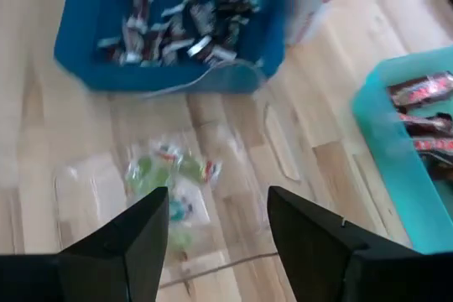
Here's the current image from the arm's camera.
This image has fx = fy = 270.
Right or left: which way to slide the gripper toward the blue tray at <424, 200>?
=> Right
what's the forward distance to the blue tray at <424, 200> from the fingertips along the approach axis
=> Roughly 13.2 centimetres
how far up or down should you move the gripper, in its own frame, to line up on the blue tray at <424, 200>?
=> Down: 8.1 centimetres
